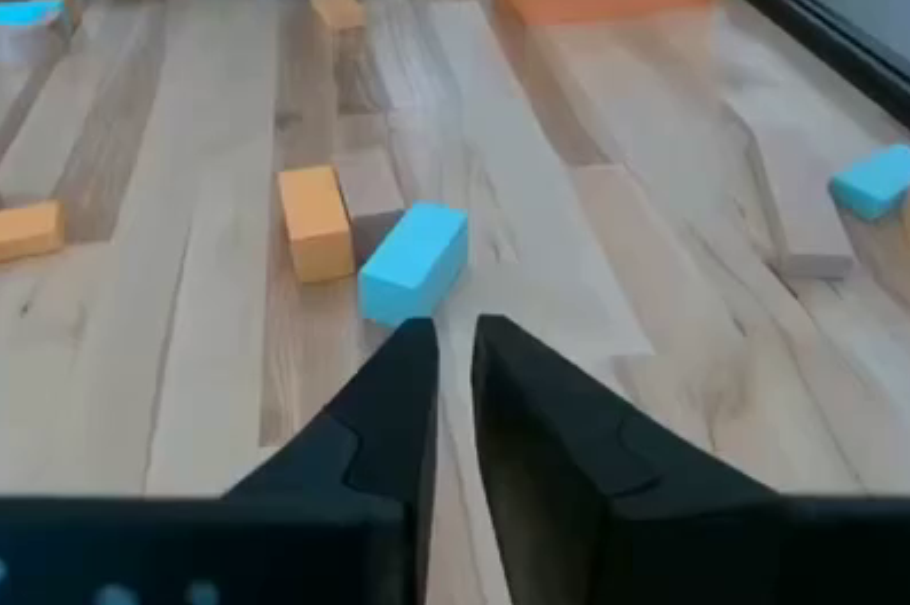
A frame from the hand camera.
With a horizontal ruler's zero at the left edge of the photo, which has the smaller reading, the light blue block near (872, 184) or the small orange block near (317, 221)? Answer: The small orange block
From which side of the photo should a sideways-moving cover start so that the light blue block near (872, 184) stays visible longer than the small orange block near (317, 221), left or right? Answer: Left
